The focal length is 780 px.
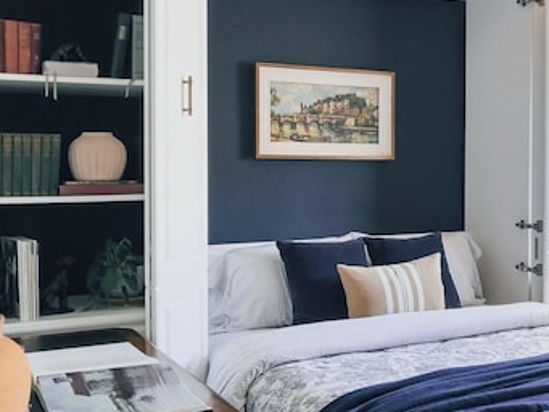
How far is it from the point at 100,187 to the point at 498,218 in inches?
84.5

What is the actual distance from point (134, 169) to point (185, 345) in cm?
93

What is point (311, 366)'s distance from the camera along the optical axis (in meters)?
2.76

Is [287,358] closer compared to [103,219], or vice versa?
[287,358]

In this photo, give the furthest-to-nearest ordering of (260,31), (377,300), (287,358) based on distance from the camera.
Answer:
(260,31) → (377,300) → (287,358)

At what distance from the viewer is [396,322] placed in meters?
3.17

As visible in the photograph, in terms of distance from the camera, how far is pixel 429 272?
3604 millimetres

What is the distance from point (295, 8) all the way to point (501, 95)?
1.21 metres

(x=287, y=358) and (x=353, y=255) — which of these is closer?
(x=287, y=358)

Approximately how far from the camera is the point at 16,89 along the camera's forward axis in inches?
135

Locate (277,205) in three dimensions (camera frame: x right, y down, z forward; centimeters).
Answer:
(2, -1, 408)

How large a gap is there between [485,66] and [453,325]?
1.75 m

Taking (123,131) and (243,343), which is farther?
(123,131)

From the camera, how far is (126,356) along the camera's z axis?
2.15 m

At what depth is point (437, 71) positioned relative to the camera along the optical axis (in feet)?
14.5

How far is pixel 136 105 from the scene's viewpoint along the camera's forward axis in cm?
368

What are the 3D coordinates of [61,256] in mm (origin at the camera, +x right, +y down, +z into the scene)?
(-924, 221, 3595)

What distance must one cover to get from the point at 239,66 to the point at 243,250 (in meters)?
0.93

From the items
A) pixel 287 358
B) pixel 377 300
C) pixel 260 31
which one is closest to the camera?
pixel 287 358

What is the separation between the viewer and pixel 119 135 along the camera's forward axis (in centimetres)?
370

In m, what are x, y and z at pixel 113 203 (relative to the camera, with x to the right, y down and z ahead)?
(-0.72, -0.01, 3.69)

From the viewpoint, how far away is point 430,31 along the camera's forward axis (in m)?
4.38

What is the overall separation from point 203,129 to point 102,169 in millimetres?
455
